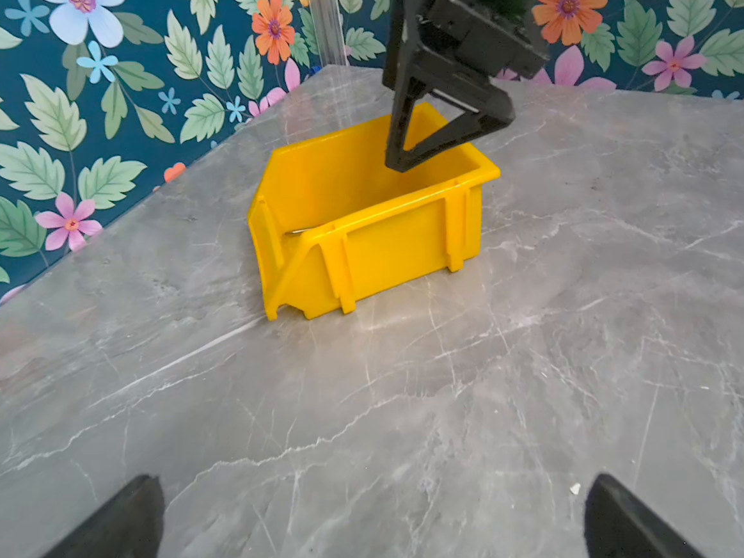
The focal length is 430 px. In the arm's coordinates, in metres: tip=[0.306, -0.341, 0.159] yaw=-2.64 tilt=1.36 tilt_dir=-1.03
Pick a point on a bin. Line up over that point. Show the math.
Bin: pixel (385, 246)
Going straight down, the gripper lands: below the image
Gap right in the image ≈ -0.009 m
Gap up in the image ≈ 0.204 m
Image right, in the arm's axes = (cos(yaw), sin(yaw)) = (cos(-2.64), sin(-2.64)) = (-0.877, -0.481)
Image up, in the arm's axes = (-sin(yaw), cos(yaw)) = (0.481, -0.877)
Move = gap right * image right + gap up * image up = -0.009 * (-0.877, -0.481) + 0.204 * (0.481, -0.877) = (0.106, -0.175) m
Target = tip + move = (0.306, -0.341) + (0.106, -0.175) = (0.412, -0.516) m
Length of the move = sqrt(0.106^2 + (-0.175)^2) = 0.205 m
Lined up before moving (within 0.02 m)? 0.205 >= 0.02, so no
